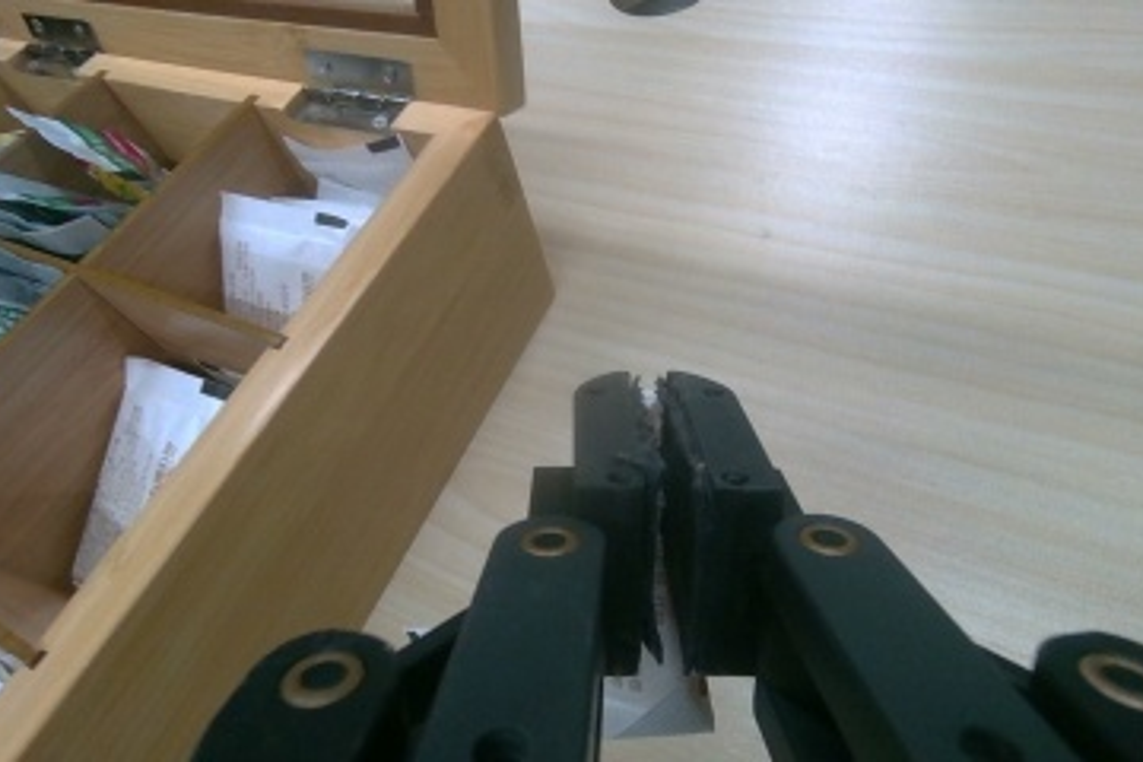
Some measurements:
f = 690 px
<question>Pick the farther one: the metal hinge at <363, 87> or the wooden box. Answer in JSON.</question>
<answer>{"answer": "metal hinge"}</answer>
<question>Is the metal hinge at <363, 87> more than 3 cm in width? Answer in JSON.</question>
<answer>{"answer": false}</answer>
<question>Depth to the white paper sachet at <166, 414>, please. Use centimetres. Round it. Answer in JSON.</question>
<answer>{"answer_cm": 17}</answer>
